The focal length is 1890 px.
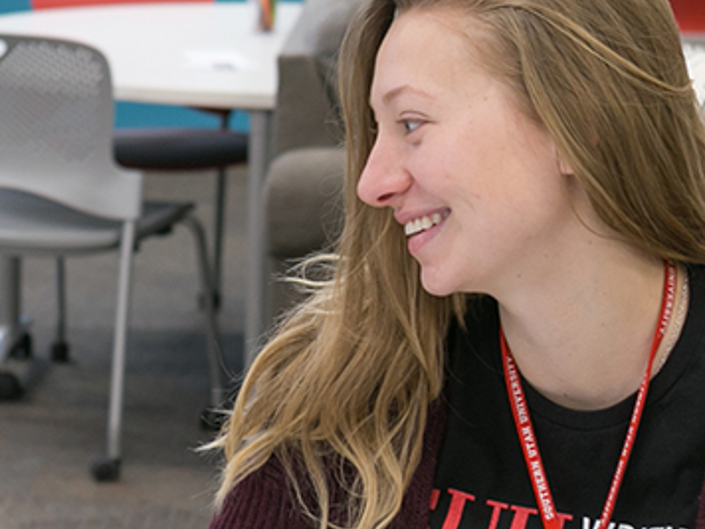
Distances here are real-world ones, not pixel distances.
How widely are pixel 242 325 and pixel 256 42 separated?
0.74 m

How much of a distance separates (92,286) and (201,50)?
42.3 inches

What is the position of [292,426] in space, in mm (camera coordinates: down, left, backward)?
(111, 41, -1290)

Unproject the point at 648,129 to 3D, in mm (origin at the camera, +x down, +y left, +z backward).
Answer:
(-85, -186, -1229)

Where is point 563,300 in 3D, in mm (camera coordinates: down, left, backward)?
(24, -137, -1263)

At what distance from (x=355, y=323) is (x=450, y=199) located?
15 cm

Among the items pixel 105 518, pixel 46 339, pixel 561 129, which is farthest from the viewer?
pixel 46 339

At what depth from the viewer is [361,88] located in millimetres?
1319

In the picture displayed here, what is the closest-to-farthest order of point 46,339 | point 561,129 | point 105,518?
point 561,129, point 105,518, point 46,339

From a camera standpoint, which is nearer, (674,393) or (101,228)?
(674,393)

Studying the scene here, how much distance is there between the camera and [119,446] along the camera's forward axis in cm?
359

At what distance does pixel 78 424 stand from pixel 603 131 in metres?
2.71

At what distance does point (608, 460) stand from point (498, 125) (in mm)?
234

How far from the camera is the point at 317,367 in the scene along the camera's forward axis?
130cm

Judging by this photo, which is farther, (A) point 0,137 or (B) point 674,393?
(A) point 0,137

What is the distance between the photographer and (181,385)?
4114 mm

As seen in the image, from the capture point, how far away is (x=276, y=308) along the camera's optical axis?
334 centimetres

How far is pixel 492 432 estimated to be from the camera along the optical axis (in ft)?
4.25

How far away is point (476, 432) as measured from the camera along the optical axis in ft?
4.27

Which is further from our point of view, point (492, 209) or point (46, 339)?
point (46, 339)

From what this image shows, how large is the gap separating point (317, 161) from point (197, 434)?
0.83 m

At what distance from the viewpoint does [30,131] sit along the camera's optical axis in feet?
11.3

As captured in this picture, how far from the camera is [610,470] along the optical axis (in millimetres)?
1258
